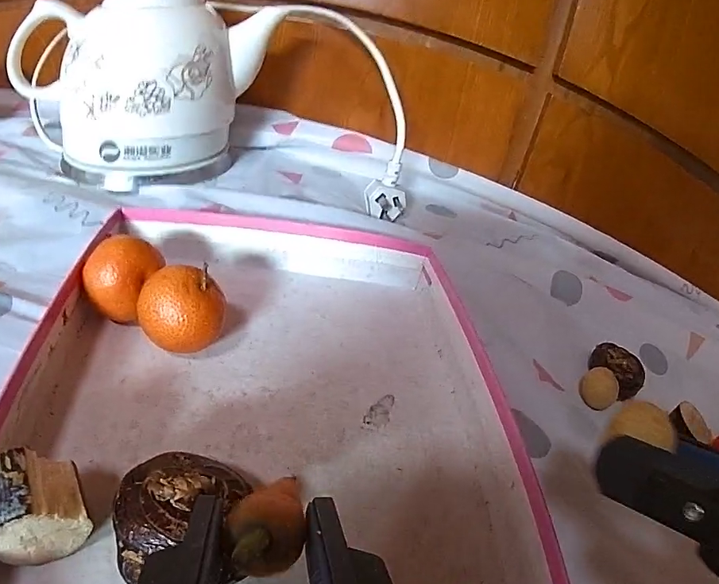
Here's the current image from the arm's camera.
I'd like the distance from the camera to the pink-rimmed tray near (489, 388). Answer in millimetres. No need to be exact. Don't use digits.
two hundred millimetres
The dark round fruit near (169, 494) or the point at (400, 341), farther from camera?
the point at (400, 341)
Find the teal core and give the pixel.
can't see any teal core
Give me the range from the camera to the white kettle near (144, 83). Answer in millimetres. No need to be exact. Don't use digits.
three hundred two millimetres
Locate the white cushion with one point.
can't see any white cushion
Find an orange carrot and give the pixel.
(268, 528)
